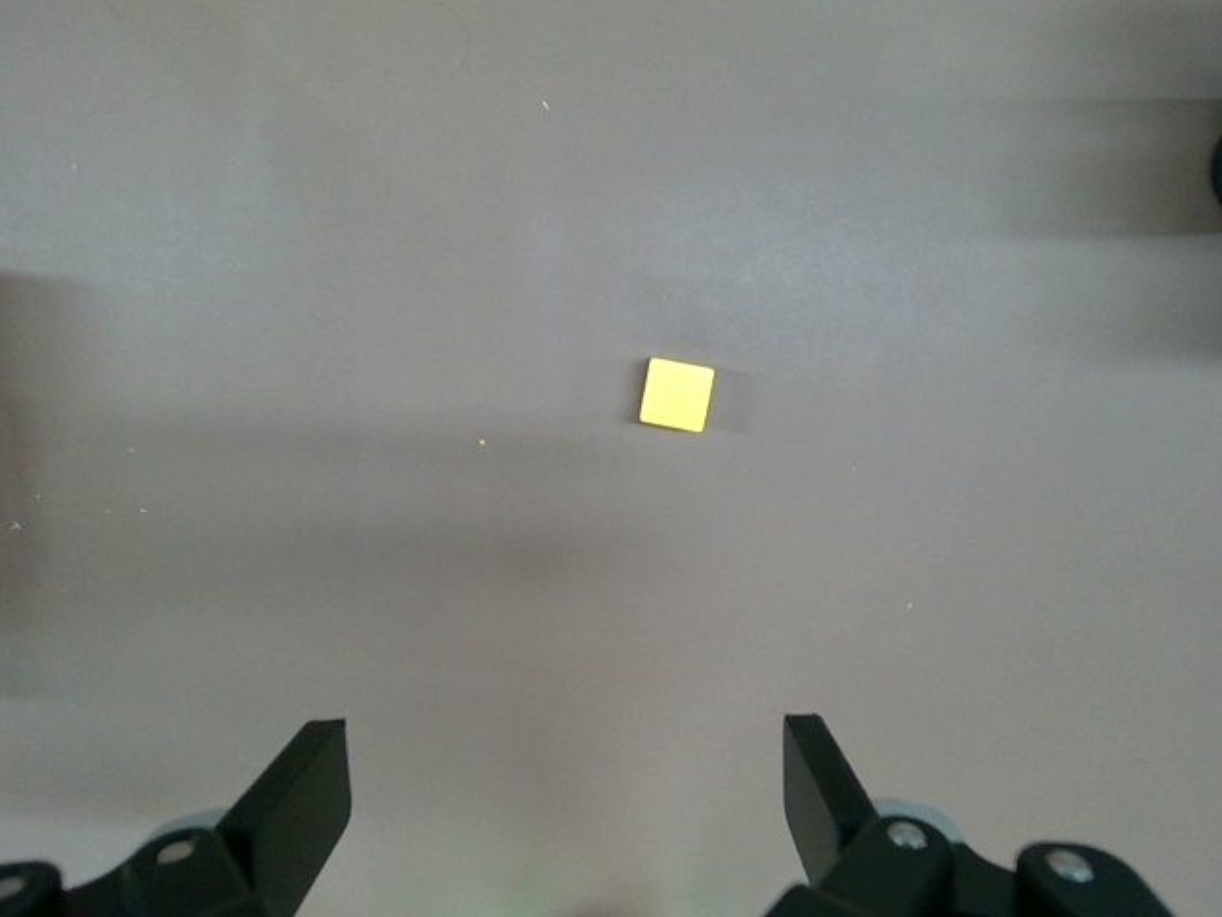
> In the real world, how wide is the yellow block?
[a] 7.7 centimeters
[b] 3.2 centimeters
[c] 12.0 centimeters
[d] 4.9 centimeters
[d] 4.9 centimeters
> For this image, determine the depth of the yellow block.
[a] 39.2 centimeters
[b] 27.2 centimeters
[c] 56.5 centimeters
[c] 56.5 centimeters
